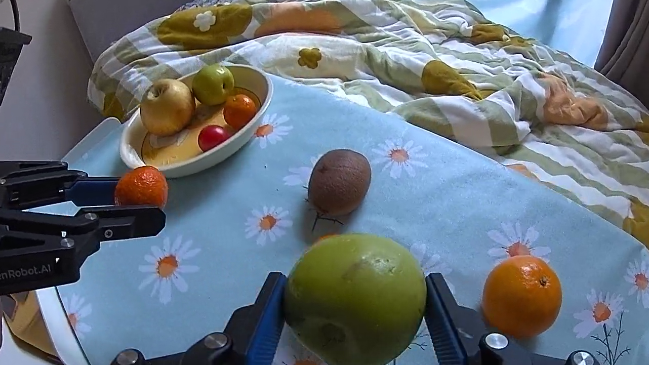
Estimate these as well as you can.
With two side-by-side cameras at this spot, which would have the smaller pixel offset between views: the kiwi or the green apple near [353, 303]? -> the kiwi
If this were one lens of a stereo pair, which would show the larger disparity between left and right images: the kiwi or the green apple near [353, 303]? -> the green apple
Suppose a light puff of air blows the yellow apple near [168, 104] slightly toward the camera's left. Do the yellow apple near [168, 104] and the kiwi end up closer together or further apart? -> further apart
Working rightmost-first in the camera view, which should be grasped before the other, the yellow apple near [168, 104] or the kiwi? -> the kiwi
